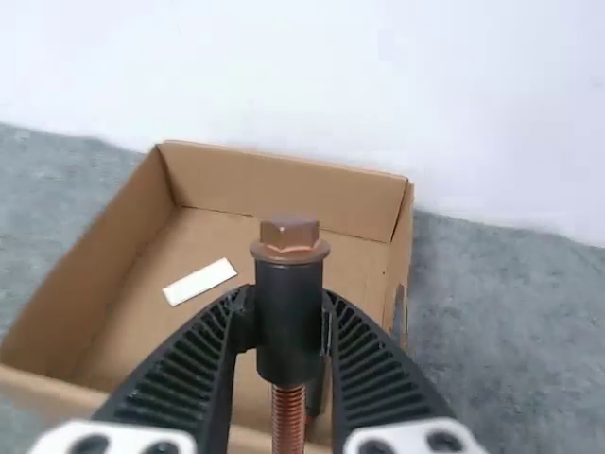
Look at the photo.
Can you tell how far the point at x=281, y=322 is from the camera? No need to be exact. around 4 in
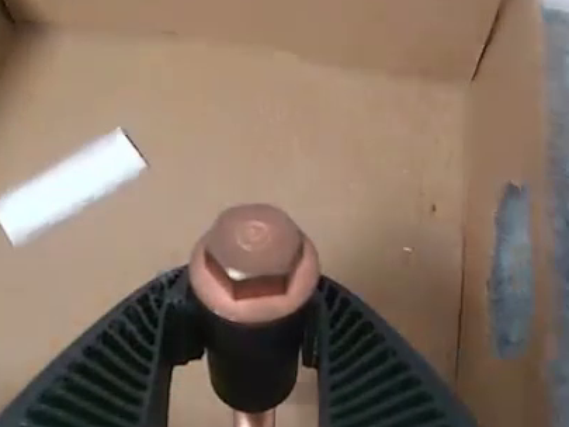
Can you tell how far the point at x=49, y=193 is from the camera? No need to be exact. around 9 in
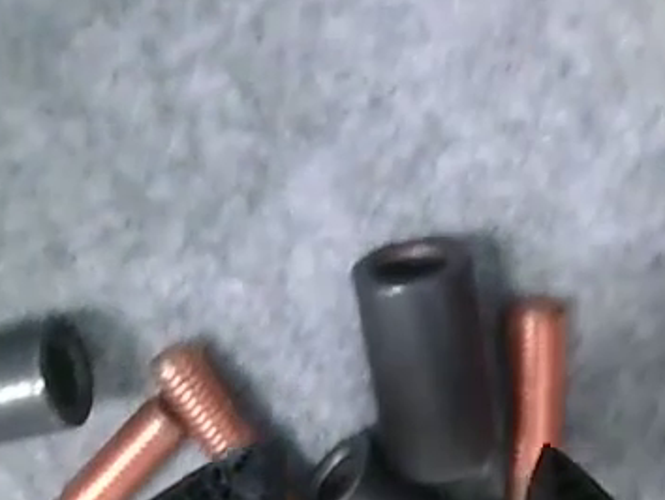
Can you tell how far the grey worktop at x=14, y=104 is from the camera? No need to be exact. around 5 in
